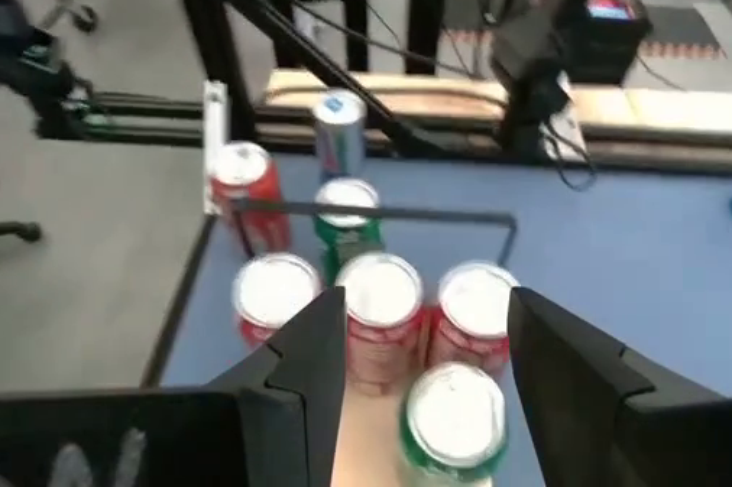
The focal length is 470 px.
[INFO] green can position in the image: (453, 418)
